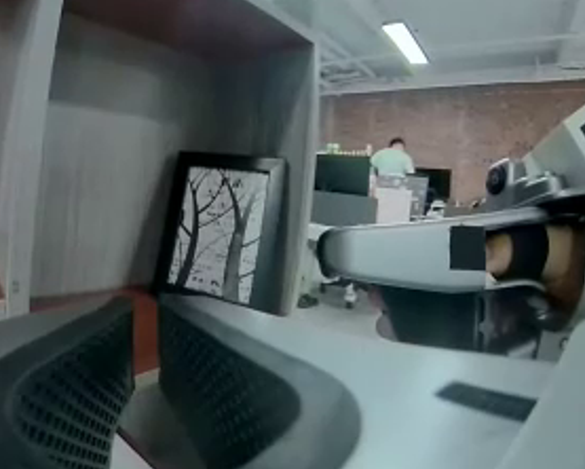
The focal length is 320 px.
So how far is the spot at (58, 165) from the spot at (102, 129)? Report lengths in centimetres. 5.6
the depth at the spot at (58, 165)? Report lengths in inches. 8.5
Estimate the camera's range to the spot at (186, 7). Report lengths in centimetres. 20.2
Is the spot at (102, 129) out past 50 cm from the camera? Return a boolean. false
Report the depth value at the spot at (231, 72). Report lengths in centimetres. 34.7
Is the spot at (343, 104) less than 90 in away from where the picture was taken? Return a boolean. false
